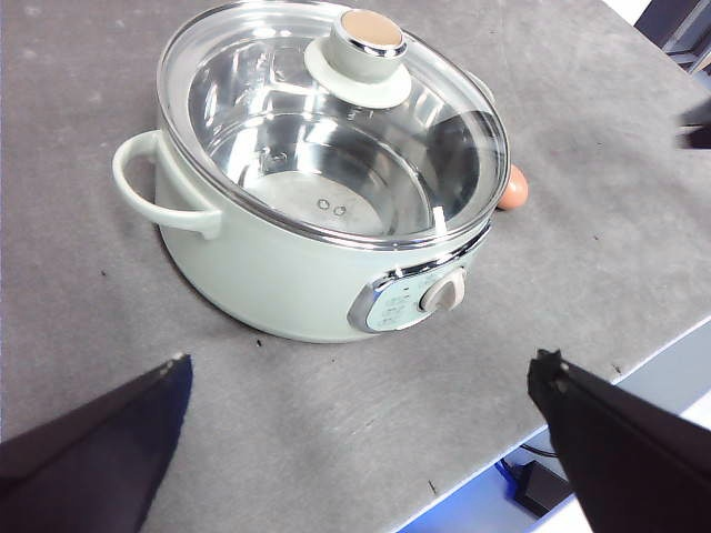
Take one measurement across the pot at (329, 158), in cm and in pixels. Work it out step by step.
Real size: about 21.5 cm
Opposite edges: (158, 95), (477, 247)
Size in the image = sqrt((477 - 158)^2 + (247 - 95)^2) = 353 px
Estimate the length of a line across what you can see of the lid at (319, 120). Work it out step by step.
Real size: about 23.8 cm
Opposite edges: (158, 88), (507, 158)
Size in the image = sqrt((507 - 158)^2 + (158 - 88)^2) = 356 px
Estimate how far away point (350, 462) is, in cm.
34.4
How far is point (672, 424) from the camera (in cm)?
9.1
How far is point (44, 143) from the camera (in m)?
0.422
